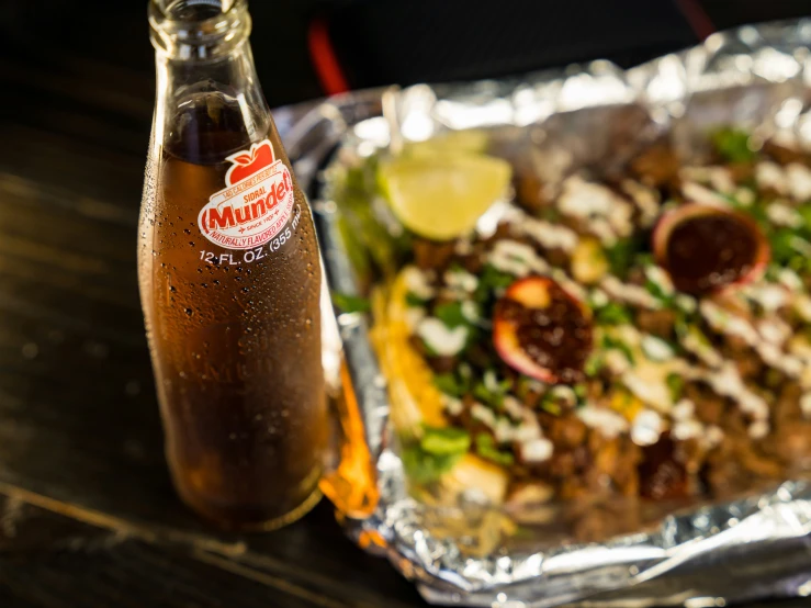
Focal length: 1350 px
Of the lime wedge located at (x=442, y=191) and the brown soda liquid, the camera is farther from the lime wedge.
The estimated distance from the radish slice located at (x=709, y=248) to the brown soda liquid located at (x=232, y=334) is 23.7 cm.
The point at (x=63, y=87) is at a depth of 64.9 cm.
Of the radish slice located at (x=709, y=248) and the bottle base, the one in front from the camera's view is the bottle base.
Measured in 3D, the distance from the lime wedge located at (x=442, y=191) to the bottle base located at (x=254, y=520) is 16.3 cm.
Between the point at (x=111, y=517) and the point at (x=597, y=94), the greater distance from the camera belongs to the point at (x=597, y=94).
